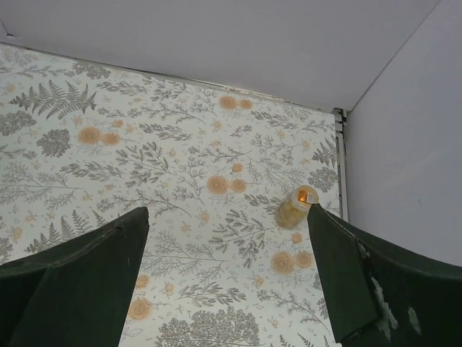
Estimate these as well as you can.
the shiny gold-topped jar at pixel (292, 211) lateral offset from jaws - 4.0 inches to the right.
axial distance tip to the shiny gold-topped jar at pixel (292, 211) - 7.0 inches.
